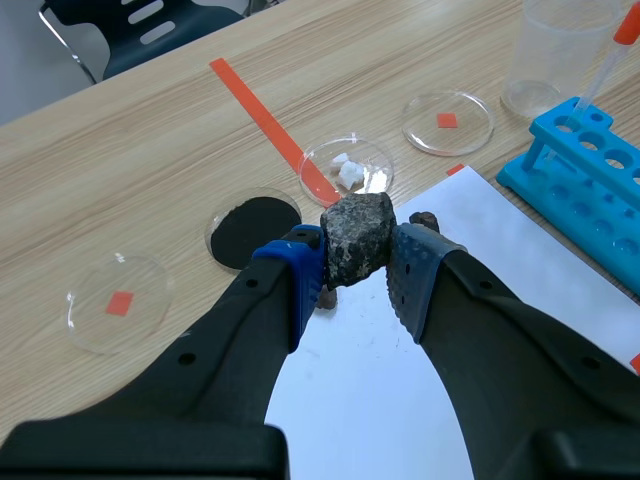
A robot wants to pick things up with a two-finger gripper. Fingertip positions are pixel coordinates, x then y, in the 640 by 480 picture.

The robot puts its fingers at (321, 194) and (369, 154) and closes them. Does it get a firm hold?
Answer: Yes

